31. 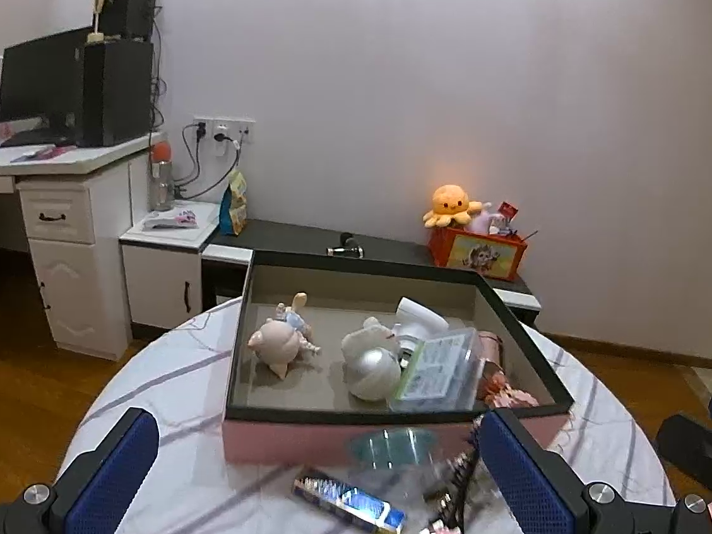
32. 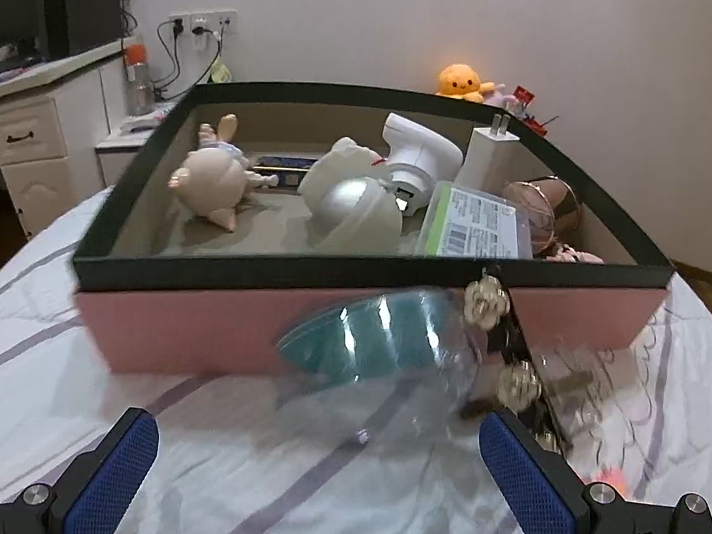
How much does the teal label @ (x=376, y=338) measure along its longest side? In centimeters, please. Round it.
6 cm
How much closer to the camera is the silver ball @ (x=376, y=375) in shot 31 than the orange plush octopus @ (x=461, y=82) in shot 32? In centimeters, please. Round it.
70 cm
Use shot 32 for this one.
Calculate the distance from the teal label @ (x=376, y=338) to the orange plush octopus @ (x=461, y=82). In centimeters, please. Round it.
119 cm
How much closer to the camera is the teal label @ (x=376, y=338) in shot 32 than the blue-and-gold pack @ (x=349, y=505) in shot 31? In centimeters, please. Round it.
11 cm
